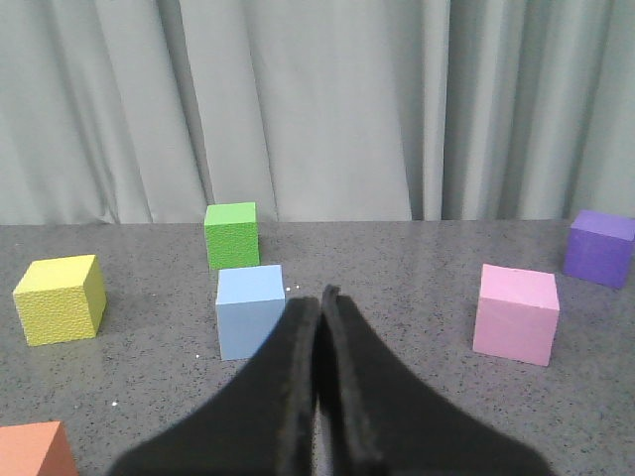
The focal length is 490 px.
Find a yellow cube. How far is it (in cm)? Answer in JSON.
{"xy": [61, 293], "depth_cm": 45.1}
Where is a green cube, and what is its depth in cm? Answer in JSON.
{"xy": [230, 223], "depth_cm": 56.9}
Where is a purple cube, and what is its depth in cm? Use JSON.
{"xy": [600, 237], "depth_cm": 52.4}
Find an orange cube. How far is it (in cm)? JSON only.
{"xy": [34, 450], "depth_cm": 28.3}
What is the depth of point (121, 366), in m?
0.440
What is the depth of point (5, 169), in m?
0.697
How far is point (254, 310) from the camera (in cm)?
42.3
